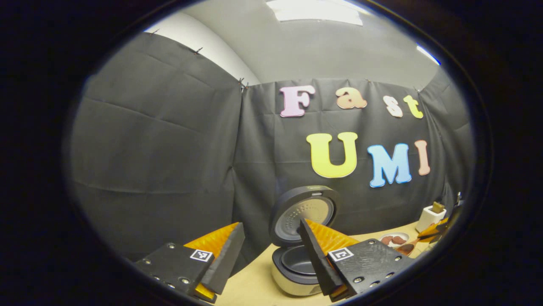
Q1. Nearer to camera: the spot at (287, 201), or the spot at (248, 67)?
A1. The closer one is the spot at (287, 201).

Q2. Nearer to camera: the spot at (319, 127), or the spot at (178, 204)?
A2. The closer one is the spot at (178, 204).

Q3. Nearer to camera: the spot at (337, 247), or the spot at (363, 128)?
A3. The closer one is the spot at (337, 247).

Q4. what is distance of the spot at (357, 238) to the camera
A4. The camera is 52.8 cm from the spot at (357, 238).

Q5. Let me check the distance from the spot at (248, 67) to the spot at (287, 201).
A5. ~302.9 cm

